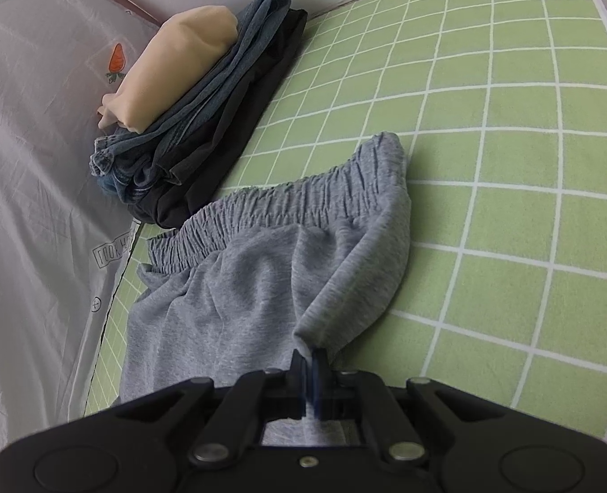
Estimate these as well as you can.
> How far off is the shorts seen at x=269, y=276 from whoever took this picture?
About 0.196 m.
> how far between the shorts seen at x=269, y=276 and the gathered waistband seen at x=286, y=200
About 0.050 m.
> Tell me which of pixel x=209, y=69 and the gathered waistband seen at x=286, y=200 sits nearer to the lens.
The gathered waistband seen at x=286, y=200.
